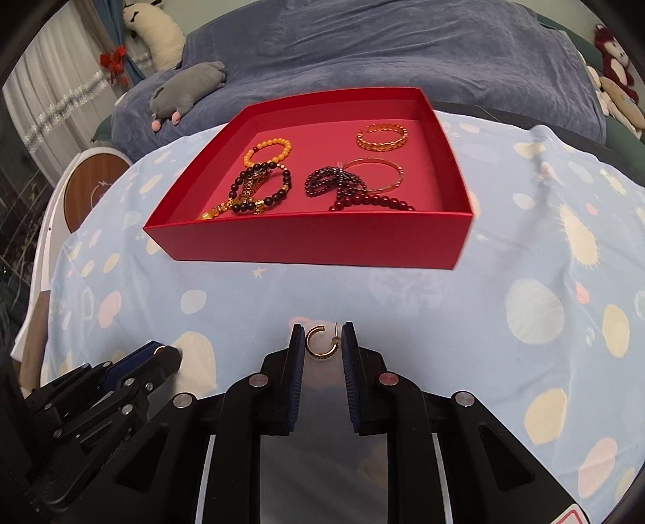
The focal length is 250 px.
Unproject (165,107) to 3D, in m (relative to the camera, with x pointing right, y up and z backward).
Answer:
(-0.694, 0.715, -0.751)

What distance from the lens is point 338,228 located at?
0.134 m

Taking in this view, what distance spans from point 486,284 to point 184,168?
16.63 inches

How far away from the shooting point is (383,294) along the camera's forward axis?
14.9 cm

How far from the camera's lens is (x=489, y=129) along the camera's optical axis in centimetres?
24.4

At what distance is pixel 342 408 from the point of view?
11.7 cm

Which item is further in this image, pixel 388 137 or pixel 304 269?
pixel 388 137

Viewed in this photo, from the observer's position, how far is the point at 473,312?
129 mm

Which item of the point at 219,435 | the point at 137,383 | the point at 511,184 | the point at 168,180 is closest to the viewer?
the point at 219,435

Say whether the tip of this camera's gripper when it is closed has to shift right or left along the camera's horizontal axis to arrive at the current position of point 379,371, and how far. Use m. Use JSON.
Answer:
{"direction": "right", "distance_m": 0.019}

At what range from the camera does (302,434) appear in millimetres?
112

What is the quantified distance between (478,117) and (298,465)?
45.0cm

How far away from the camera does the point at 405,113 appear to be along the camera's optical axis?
264 mm

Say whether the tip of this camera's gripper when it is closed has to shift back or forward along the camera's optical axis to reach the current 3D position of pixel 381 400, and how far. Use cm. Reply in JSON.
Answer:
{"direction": "back", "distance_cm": 5.9}

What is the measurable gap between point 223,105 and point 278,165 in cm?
80.0

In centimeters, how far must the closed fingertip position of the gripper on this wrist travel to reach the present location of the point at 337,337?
1.2

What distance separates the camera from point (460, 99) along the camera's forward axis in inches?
22.40

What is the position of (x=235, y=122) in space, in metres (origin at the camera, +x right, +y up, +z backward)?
(-0.117, 0.196, -0.273)

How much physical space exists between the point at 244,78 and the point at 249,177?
117.1 centimetres

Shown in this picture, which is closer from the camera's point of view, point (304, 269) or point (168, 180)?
point (304, 269)

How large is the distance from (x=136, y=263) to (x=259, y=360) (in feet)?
0.656

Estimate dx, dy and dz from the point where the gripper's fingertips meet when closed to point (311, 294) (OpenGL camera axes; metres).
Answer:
(-0.009, 0.022, -0.031)

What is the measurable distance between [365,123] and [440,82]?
58.8cm

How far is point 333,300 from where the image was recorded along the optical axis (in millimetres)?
154

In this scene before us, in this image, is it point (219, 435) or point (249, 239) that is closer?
point (219, 435)

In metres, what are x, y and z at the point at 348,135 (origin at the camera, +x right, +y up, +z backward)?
(0.030, 0.164, -0.269)

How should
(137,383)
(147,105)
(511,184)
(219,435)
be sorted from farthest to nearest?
(147,105) → (511,184) → (137,383) → (219,435)
